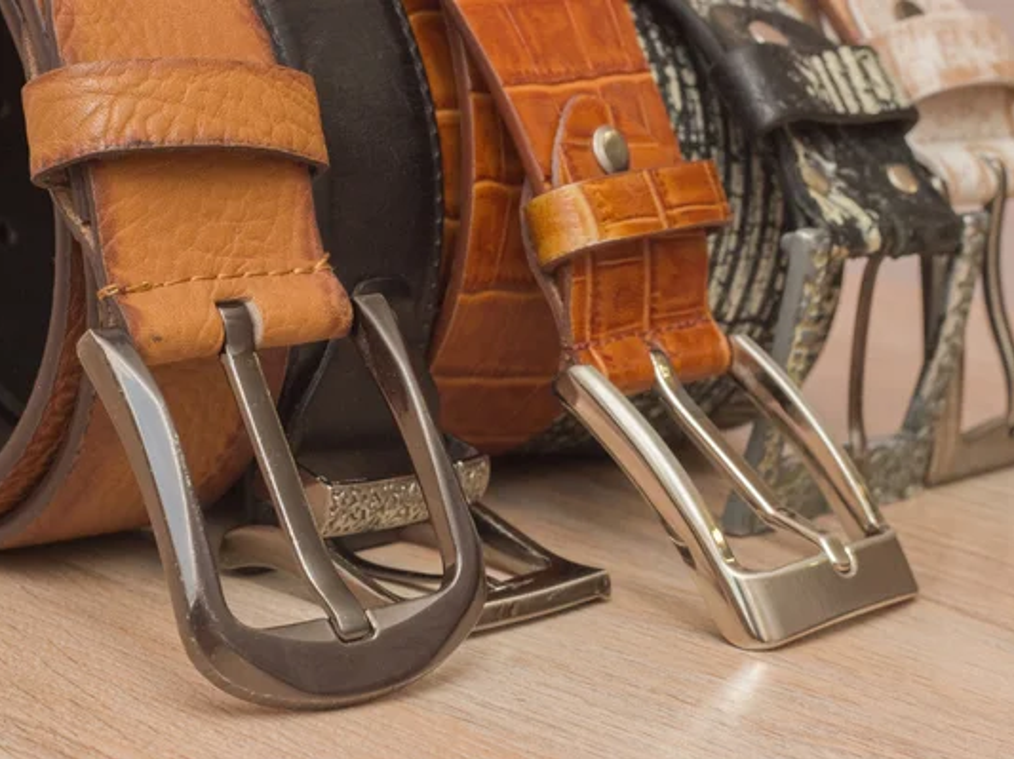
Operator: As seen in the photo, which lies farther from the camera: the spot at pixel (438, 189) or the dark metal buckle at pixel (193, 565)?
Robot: The spot at pixel (438, 189), I'd say.
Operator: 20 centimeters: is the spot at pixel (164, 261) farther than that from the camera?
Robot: yes
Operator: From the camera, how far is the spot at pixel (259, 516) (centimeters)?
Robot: It's about 41.1 centimeters away.
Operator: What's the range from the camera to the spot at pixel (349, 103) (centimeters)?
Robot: 41.1 centimeters, roughly.
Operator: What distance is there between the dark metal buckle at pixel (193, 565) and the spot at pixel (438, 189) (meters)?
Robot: Just about 0.099 meters.
